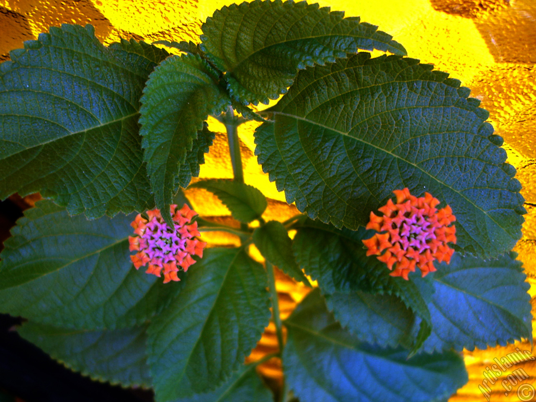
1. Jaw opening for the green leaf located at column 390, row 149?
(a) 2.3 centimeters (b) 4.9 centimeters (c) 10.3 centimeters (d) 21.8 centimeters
b
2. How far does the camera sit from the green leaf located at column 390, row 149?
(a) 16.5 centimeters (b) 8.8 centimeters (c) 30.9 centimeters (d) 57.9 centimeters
a
